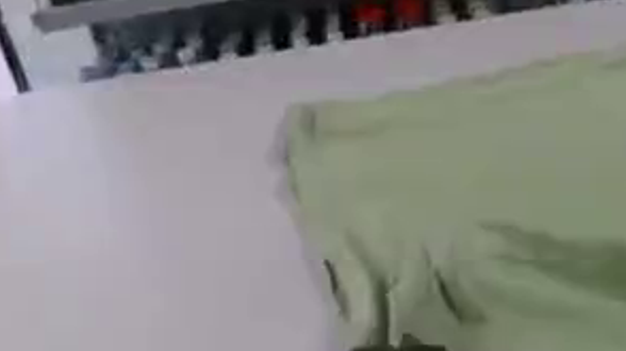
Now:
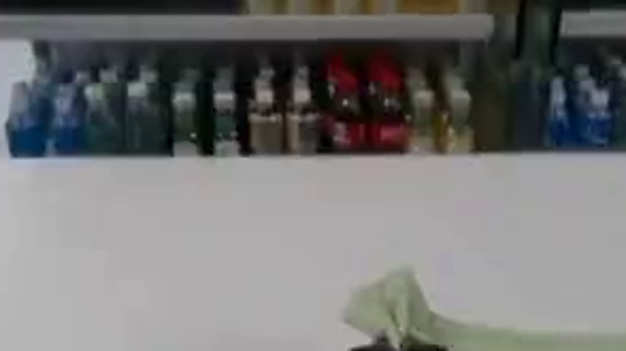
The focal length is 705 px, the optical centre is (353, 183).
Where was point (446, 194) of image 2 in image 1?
[430, 52]
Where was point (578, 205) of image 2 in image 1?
[543, 43]
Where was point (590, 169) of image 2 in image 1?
[559, 17]
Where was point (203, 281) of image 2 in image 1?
[231, 132]
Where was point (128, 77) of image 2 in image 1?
[177, 46]
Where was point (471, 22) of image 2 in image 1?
out of view
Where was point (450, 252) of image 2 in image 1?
[429, 86]
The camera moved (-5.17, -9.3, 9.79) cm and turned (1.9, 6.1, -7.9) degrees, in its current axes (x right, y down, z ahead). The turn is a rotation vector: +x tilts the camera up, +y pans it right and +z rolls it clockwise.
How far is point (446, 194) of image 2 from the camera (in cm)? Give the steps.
In image 1: (430, 52)
Lens distortion: small
With the camera's turn undone = (430, 52) rotated by (-1.9, -6.1, 7.9) degrees = (370, 83)
Shift in y = 83 - 194 = -111 px
Pixels from centre = 83 - 183 = -100 px
Depth = (focal length * move down - pixels from centre * move ahead) / shift = (705 * (-9.3) - (-100) * 9.79) / (-111) = (-6556.5 - (-979)) / (-111) = -5577.5 / (-111) = 50.2 cm
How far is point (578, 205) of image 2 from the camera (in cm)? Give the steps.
In image 1: (543, 43)
Lens distortion: small
With the camera's turn undone = (543, 43) rotated by (-1.9, -6.1, 7.9) degrees = (479, 92)
Shift in y = 92 - 205 = -113 px
Pixels from centre = 92 - 183 = -91 px
Depth = (focal length * move down - pixels from centre * move ahead) / shift = (705 * (-9.3) - (-91) * 9.79) / (-113) = (-6556.5 - (-890.89)) / (-113) = -5665.61 / (-113) = 50.1 cm
